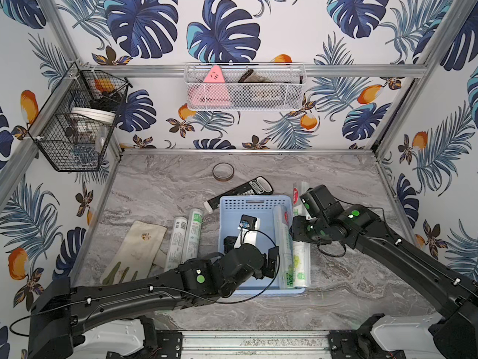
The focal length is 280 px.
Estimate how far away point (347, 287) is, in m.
0.868
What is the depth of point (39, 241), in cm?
78.6
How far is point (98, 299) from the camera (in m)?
0.441
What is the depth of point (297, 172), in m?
1.174
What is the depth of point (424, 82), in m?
0.963
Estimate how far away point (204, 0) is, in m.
0.809
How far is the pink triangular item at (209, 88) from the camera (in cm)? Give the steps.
Edge pixels: (209, 69), (209, 108)
True span ≈ 12.2 cm
Apparent span = 108 - 69 = 39 px
Distance = focal length × true span / apparent span = 280 × 12.2 / 39 = 87.6 cm
